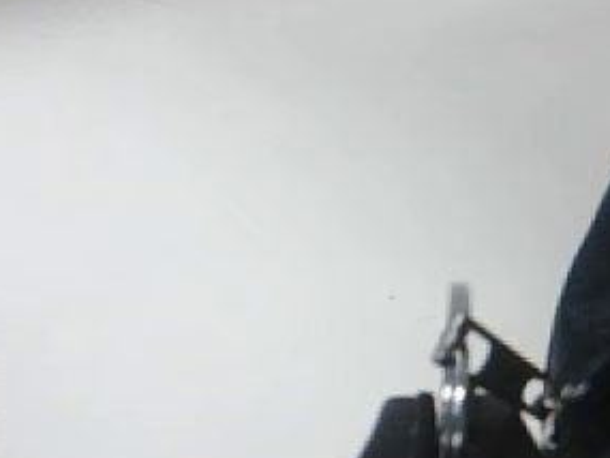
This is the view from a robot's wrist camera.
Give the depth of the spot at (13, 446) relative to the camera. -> 0.283 m
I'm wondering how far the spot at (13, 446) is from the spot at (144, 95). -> 0.145 m
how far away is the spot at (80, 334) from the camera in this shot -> 0.307 m
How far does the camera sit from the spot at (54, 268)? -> 0.327 m
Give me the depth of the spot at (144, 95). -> 0.384 m
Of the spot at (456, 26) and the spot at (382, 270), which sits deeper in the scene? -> the spot at (456, 26)
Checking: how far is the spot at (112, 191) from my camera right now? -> 0.349 m
